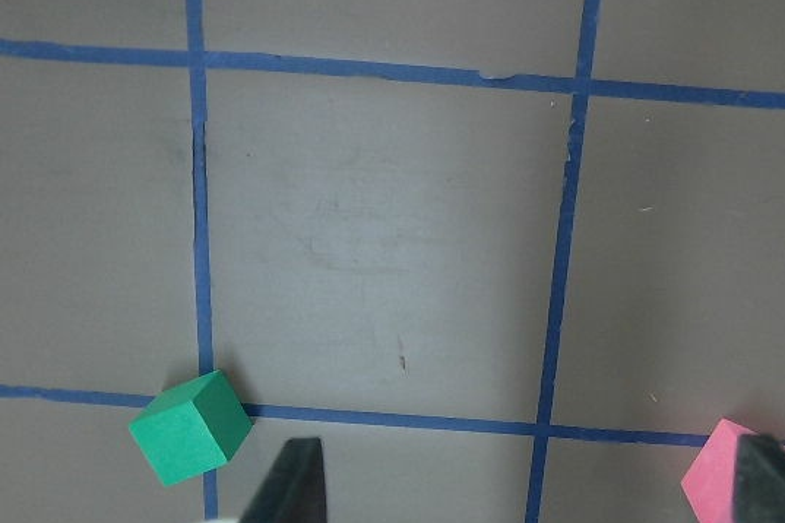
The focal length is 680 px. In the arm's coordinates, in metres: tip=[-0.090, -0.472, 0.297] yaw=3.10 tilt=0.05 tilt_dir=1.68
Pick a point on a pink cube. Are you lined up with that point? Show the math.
Pink cube: at (715, 478)
Spot straight below the gripper: (503, 225)
Gap right in the picture ~ 0.139 m
Gap up in the picture ~ -0.165 m
Picture right, in the arm's axes = (cos(yaw), sin(yaw)) = (cos(3.10), sin(3.10)) = (-0.999, 0.042)
Picture up, in the arm's axes = (-sin(yaw), cos(yaw)) = (-0.042, -0.999)
Move = gap right * picture right + gap up * picture up = 0.139 * (-0.999, 0.042) + (-0.165) * (-0.042, -0.999) = (-0.132, 0.171) m
Goal = tip + move = (-0.090, -0.472) + (-0.132, 0.171) = (-0.222, -0.301) m
Distance to move = sqrt((-0.132)**2 + 0.171**2) = 0.216 m
Lined up (within 0.02 m)? 0.216 >= 0.02, so no
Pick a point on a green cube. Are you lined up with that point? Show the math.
Green cube: at (187, 427)
Spot straight below the gripper: (503, 225)
Gap right in the picture ~ -0.202 m
Gap up in the picture ~ -0.120 m
Picture right, in the arm's axes = (cos(yaw), sin(yaw)) = (cos(3.10), sin(3.10)) = (-0.999, 0.042)
Picture up, in the arm's axes = (-sin(yaw), cos(yaw)) = (-0.042, -0.999)
Move = gap right * picture right + gap up * picture up = -0.202 * (-0.999, 0.042) + (-0.120) * (-0.042, -0.999) = (0.207, 0.111) m
Goal = tip + move = (-0.090, -0.472) + (0.207, 0.111) = (0.117, -0.361) m
Distance to move = sqrt(0.207**2 + 0.111**2) = 0.235 m
Lined up (within 0.02 m)? 0.235 >= 0.02, so no
